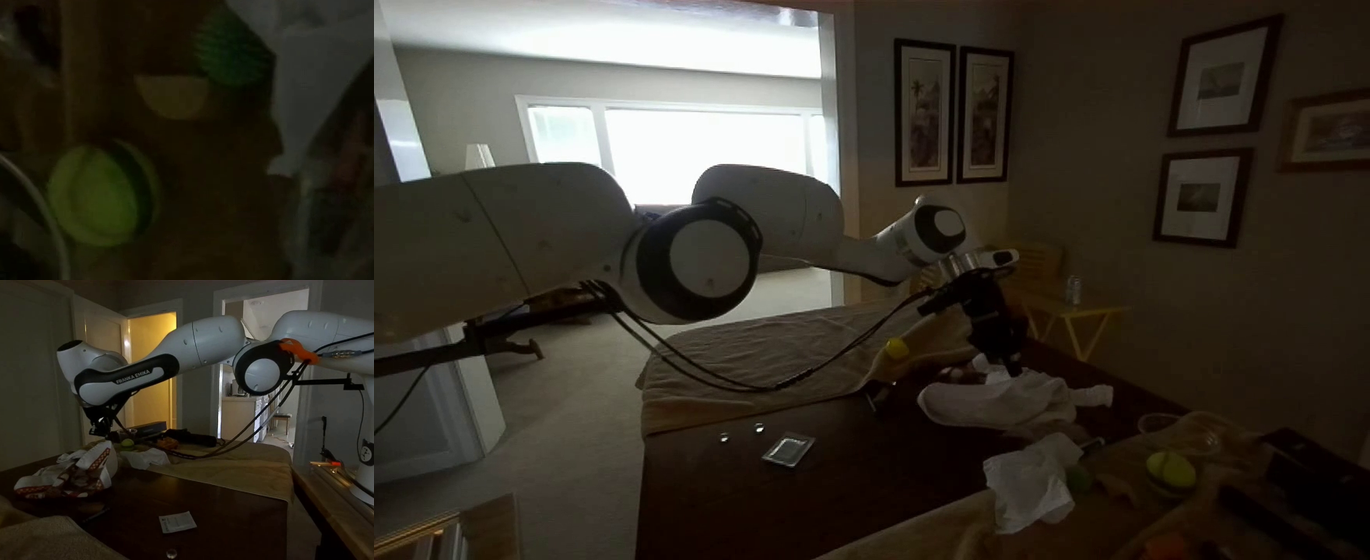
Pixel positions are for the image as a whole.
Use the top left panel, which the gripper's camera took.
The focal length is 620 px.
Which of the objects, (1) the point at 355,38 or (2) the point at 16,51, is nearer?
(1) the point at 355,38

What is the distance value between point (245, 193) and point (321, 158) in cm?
7.0

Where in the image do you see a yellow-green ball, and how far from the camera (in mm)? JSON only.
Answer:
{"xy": [98, 195], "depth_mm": 355}

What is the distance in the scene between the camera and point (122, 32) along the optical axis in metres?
0.37

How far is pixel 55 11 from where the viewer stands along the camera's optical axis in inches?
16.03

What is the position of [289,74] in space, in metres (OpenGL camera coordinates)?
(0.043, 0.027, -0.258)

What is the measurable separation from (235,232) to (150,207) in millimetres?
51

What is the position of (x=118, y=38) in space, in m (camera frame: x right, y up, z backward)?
(-0.037, 0.057, -0.376)

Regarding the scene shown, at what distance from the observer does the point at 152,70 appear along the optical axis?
36.6 centimetres

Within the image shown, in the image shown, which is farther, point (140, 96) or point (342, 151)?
point (140, 96)

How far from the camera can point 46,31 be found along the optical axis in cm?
41.6

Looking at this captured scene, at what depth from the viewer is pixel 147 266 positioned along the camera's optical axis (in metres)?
0.42

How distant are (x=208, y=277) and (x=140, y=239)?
0.175ft

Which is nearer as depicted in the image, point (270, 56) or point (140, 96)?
point (270, 56)

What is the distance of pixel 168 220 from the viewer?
39.7 cm

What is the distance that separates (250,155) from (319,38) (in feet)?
0.34

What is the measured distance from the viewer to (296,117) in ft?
0.87

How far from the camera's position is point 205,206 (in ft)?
1.23
